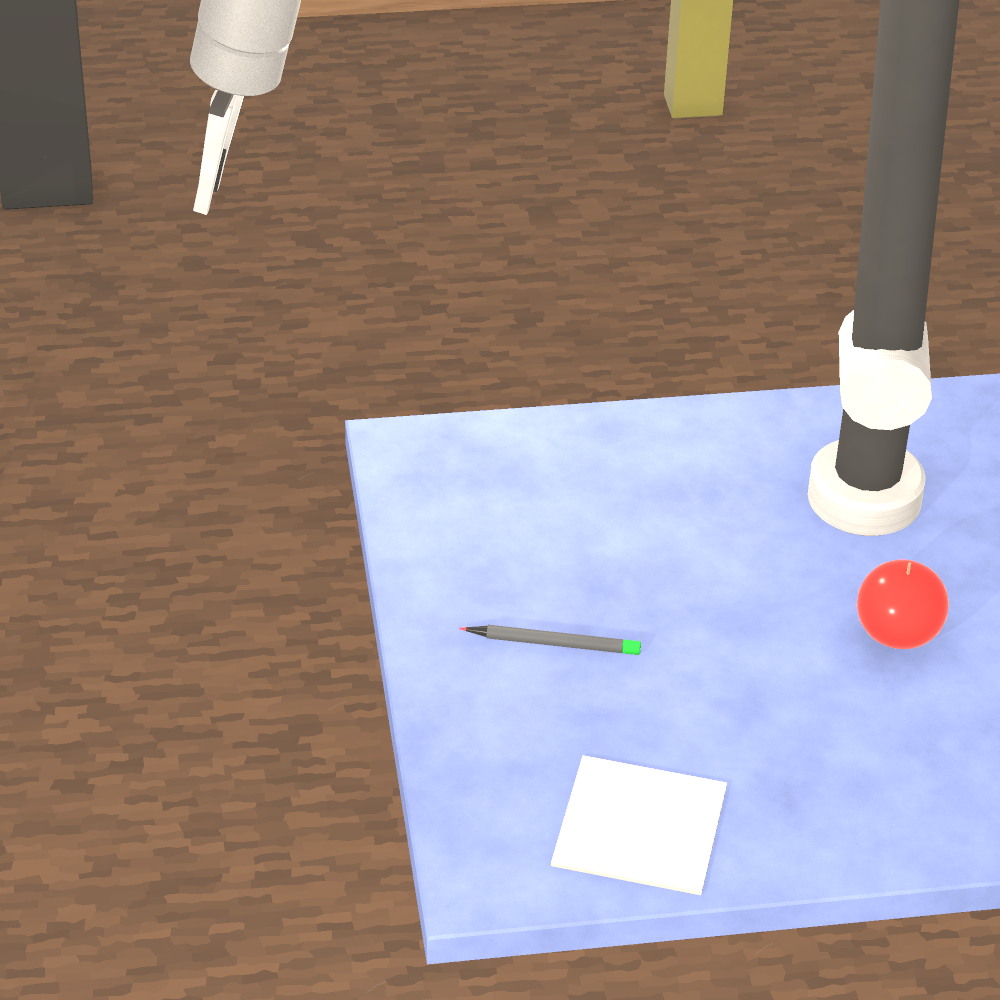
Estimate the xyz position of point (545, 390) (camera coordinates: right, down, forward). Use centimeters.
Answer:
(5.7, -13.8, 331.2)

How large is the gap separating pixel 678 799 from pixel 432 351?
1.512m

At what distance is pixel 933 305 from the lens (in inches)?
136.56

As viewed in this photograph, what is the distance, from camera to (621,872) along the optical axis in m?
1.874

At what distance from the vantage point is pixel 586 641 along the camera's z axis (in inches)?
80.45

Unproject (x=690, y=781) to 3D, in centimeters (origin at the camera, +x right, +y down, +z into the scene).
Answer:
(14.1, 20.8, 194.2)

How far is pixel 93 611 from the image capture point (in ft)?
9.796

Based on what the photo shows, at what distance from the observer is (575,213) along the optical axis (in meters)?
3.609

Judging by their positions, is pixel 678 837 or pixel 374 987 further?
pixel 374 987

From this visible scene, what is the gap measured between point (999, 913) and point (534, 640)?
0.855 metres

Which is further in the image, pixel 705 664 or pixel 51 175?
pixel 51 175

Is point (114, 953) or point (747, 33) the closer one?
point (114, 953)

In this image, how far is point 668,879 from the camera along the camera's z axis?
1.870 metres

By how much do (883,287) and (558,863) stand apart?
51.2cm

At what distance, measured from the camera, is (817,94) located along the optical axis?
3.857 m

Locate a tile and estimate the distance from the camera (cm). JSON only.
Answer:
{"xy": [640, 825], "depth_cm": 190.8}

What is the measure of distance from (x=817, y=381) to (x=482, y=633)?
1.377 meters

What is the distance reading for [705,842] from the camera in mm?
1897
